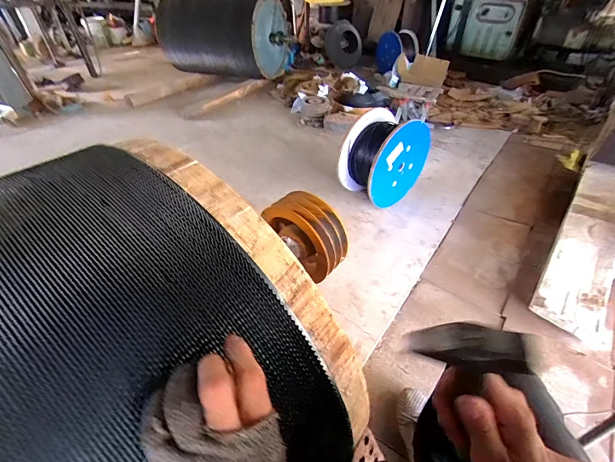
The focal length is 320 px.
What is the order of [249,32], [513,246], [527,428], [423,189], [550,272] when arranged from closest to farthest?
[527,428]
[550,272]
[513,246]
[423,189]
[249,32]

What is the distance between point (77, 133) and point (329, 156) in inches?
70.97

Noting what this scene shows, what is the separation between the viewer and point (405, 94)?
2.058 metres

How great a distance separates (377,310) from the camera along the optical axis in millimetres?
1121

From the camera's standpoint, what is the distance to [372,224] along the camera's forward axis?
1494 mm

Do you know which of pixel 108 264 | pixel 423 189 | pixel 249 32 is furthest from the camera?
pixel 249 32

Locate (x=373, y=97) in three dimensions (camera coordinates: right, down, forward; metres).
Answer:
(0.496, -0.993, 2.378)

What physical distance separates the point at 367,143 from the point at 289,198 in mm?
860

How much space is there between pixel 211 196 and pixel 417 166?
138.3cm

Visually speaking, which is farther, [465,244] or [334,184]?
[334,184]

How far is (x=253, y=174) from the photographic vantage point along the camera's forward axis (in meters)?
1.752

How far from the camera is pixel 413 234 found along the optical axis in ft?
4.654

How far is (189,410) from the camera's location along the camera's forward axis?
20.0 cm

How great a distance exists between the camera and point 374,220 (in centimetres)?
150.8

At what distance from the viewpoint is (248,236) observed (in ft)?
1.137

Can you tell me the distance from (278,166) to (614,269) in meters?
1.542

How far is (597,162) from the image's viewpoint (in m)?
1.667

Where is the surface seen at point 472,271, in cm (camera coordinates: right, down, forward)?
(64.8, 15.8, 125.3)

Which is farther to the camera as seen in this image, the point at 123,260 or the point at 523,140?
the point at 523,140

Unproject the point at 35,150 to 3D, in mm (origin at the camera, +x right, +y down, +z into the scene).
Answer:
(-1778, -528, 2088)

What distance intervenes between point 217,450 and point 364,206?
1445mm

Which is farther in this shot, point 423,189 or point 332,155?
point 332,155

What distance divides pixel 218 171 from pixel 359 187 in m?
0.787
